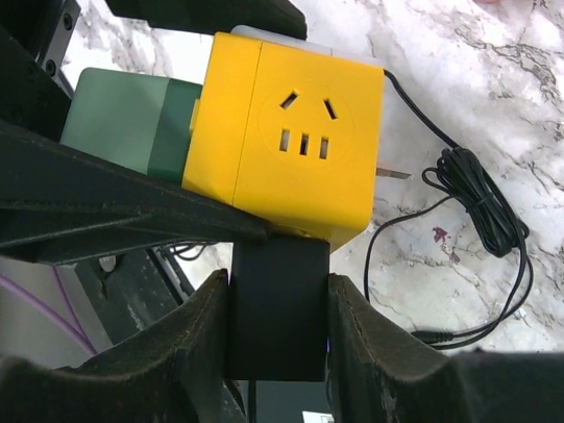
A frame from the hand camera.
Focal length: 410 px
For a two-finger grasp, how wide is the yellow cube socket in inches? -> 2.3
